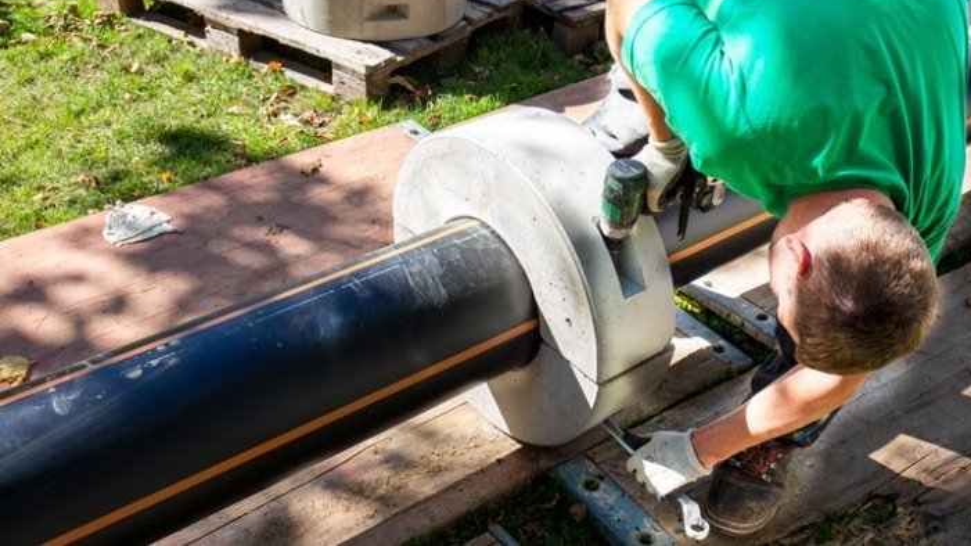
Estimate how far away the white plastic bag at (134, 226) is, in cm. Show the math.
Edge pixels: (101, 232), (172, 218)
Real span ≈ 21.9 cm
Apparent span = sqrt((172 - 101)^2 + (232 - 218)^2) = 72 px
Focal length ≈ 1070 px
Distance from the camera = focal length * real span / apparent span = 1070 * 21.9 / 72 = 325.5 cm
